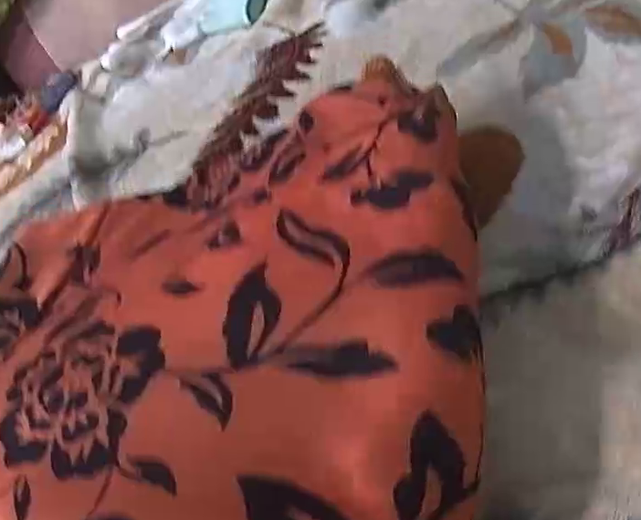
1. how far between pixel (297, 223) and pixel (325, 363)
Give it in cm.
6.3
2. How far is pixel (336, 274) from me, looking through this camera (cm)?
19.2
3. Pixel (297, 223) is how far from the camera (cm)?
21.3
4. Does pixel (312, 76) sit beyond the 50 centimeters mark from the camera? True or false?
false
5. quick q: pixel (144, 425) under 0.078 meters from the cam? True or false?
false
